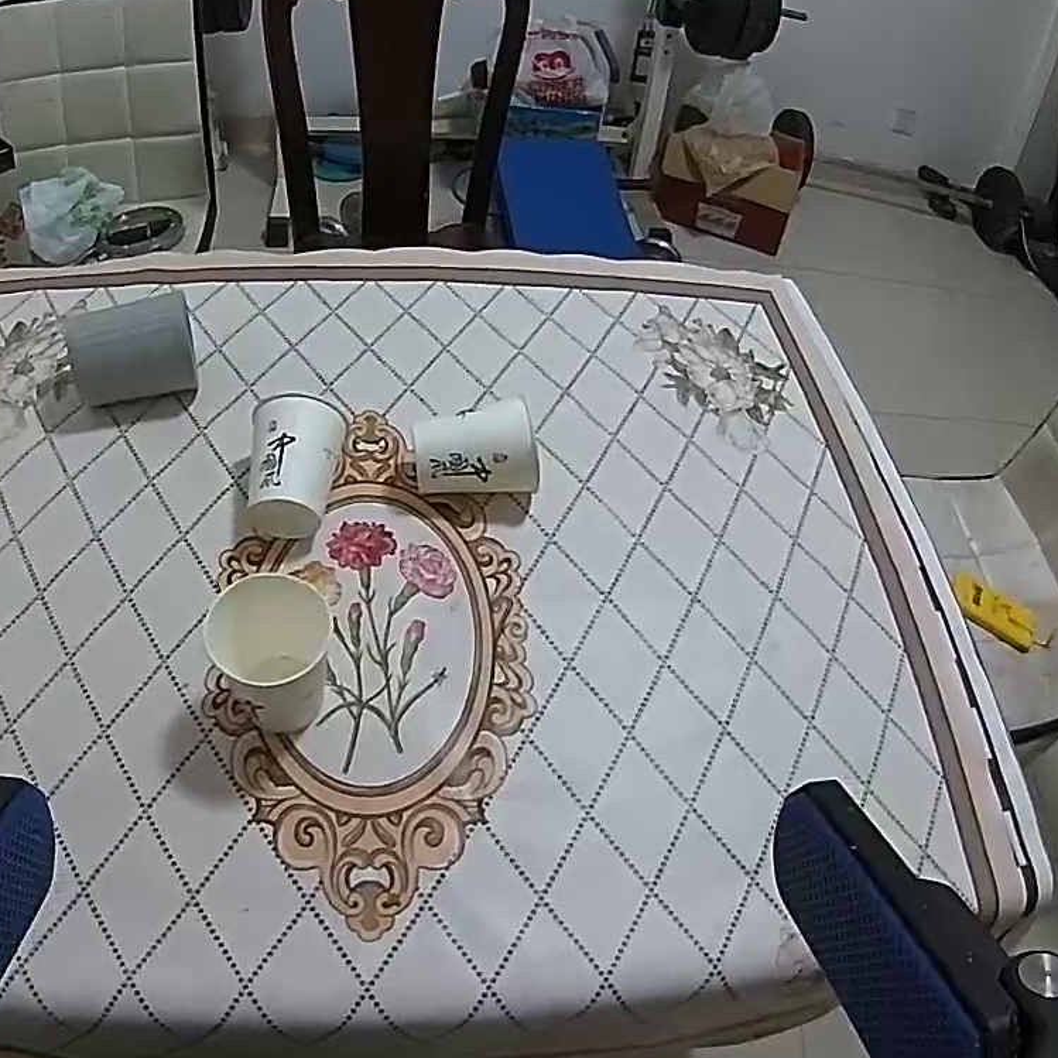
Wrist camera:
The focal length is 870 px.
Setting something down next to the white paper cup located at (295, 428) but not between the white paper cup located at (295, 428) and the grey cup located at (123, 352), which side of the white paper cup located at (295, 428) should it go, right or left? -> Right
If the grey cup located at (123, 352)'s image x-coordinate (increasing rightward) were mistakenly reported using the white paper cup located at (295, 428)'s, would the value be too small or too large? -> Too large
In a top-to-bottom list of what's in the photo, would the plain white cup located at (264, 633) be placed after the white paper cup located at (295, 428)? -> Yes
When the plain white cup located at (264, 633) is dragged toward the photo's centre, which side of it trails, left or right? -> Left
